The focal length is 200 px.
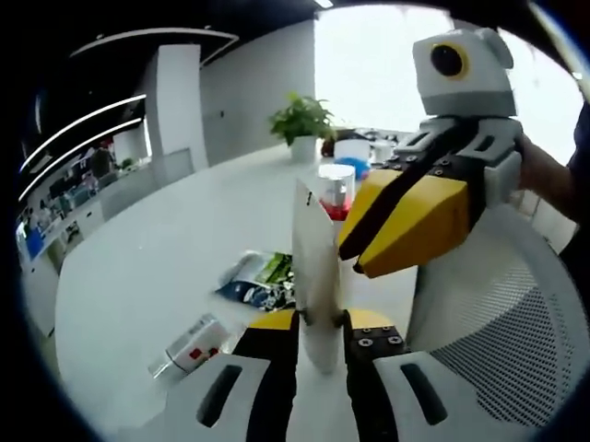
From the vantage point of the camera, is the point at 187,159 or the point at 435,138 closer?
the point at 435,138

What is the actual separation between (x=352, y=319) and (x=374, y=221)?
54 millimetres

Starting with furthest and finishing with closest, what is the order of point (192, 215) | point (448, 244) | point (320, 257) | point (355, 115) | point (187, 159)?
point (355, 115) > point (187, 159) > point (192, 215) > point (320, 257) > point (448, 244)

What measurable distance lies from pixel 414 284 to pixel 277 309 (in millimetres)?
201

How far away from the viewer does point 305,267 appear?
0.285 ft

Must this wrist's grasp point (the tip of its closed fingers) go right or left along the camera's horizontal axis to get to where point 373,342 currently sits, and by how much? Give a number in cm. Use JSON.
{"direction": "right", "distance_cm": 2.8}

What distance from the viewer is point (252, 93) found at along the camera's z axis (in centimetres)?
217.9

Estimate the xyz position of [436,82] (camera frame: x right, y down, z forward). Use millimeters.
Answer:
(81, -97, 84)

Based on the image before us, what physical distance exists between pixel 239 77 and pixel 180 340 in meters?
3.19

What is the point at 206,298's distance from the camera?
9.73 inches

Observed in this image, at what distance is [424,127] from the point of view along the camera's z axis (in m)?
0.11

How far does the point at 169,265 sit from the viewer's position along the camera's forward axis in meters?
0.31

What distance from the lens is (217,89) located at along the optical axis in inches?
90.07

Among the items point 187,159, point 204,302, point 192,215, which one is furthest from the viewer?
point 187,159

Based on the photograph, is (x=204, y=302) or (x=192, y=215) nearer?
(x=204, y=302)

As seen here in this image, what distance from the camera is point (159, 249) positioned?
35.2 centimetres

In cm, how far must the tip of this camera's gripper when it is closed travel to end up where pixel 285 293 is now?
14.4

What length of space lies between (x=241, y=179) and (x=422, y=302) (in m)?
0.76

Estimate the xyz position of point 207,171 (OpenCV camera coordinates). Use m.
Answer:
(-0.617, -0.318, 0.967)

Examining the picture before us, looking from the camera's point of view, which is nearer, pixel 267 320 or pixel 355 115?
pixel 267 320

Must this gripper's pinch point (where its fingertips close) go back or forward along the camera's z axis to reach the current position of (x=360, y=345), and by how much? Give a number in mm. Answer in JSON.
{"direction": "back", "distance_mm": 54}

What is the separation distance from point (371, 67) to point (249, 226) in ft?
7.34

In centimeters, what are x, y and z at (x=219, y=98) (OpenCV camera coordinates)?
(-153.4, -205.6, 235.8)

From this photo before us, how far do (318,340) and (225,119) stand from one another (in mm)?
3313

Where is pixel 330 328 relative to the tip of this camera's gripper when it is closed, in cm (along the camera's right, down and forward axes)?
(1.1, 1.0, -1.9)

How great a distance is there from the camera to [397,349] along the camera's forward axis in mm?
64

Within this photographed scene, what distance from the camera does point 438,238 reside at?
6.0 cm
